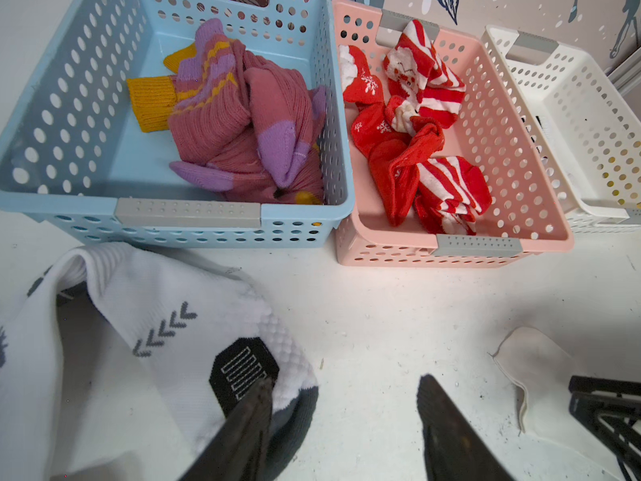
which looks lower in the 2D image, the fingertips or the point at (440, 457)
the point at (440, 457)
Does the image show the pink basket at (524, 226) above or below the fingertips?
above
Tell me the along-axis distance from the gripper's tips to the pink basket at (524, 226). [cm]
19
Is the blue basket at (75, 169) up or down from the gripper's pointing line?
up
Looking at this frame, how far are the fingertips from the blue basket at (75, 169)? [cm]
25
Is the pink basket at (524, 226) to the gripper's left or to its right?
right
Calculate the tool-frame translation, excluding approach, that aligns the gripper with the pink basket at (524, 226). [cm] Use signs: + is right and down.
[19, 3]
